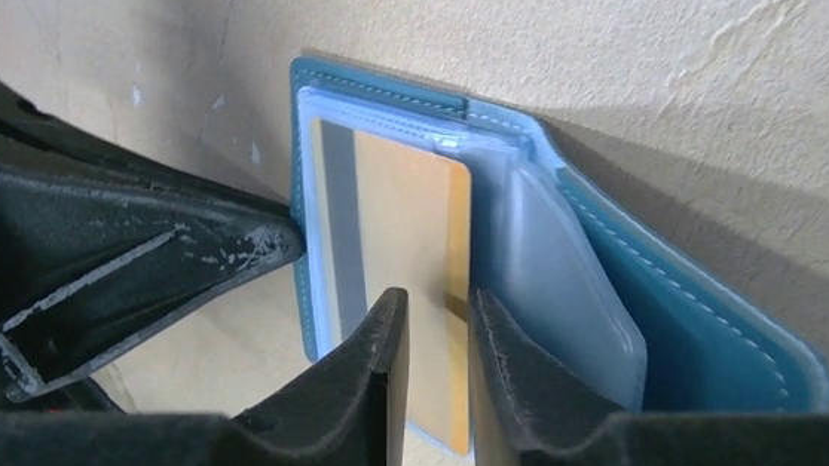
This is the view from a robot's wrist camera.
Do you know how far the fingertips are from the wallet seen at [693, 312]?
Approximately 57 mm.
